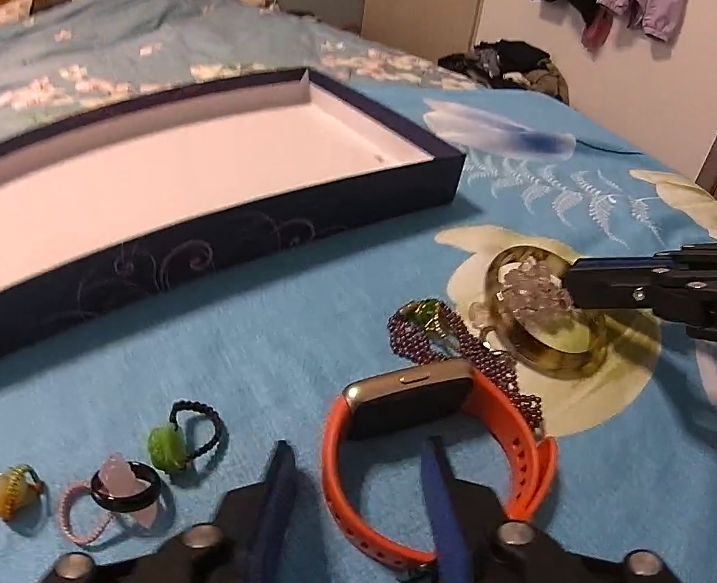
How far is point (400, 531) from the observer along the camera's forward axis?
0.115 m

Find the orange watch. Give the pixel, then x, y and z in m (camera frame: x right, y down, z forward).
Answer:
(410, 394), at (0.016, 0.031, 0.131)

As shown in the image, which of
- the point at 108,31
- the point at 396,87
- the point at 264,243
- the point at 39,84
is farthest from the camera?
the point at 108,31

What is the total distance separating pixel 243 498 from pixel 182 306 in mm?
102

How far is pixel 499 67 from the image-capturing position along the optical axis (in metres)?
1.493

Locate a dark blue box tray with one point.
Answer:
(210,240)

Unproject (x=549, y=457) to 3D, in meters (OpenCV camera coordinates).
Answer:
(0.061, 0.051, 0.123)

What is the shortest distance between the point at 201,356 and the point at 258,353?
0.022 m

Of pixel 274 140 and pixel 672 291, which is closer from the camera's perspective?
pixel 672 291

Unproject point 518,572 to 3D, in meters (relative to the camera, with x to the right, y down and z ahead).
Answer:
(0.029, 0.050, 0.064)

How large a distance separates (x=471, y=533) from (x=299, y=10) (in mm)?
2708

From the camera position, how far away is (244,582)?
6.4cm

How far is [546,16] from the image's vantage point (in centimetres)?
143.2

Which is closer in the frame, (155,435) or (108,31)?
(155,435)

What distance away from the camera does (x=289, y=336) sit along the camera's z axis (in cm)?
16.6

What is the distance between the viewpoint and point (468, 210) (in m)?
0.252

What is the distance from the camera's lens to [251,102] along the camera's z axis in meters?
0.329

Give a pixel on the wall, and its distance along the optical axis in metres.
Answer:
(567, 27), 1.377 metres

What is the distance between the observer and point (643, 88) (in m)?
1.224

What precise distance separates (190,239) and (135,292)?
1.32 inches
